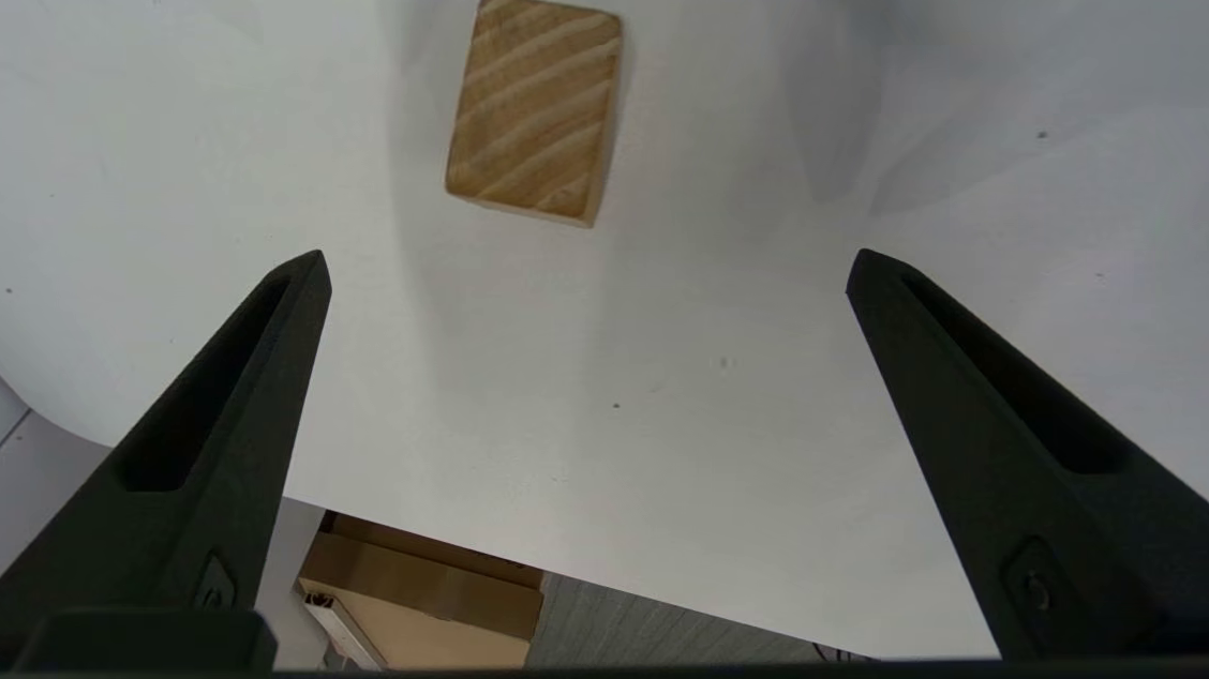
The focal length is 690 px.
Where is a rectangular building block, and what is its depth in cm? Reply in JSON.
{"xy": [535, 110], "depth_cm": 11.8}
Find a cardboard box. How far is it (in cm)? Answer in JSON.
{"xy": [420, 592], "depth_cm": 86.0}
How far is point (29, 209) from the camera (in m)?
0.20
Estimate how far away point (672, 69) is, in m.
0.12
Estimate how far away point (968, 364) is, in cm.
8.8
